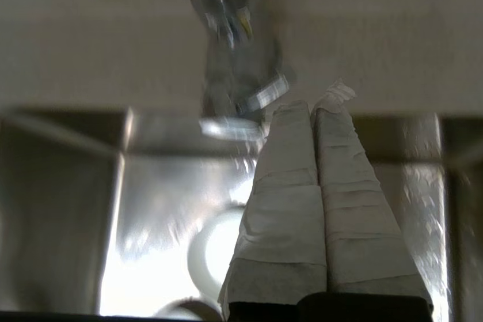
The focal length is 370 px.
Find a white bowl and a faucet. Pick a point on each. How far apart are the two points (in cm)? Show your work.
White bowl: at (209, 256), depth ~ 50.3 cm
Faucet: at (232, 60), depth ~ 26.5 cm
Gap in the image plane ~ 22.4 cm
Depth gap = 50.3 - 26.5 = 23.8 cm
Total distance = sqrt(gap in the image plane**2 + depth gap**2) = sqrt(22.4**2 + 23.8**2) = 32.7 cm
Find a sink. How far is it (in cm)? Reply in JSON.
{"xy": [48, 204], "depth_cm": 44.8}
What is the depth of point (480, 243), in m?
0.418
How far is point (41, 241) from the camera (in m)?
0.436
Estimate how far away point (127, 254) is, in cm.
54.0
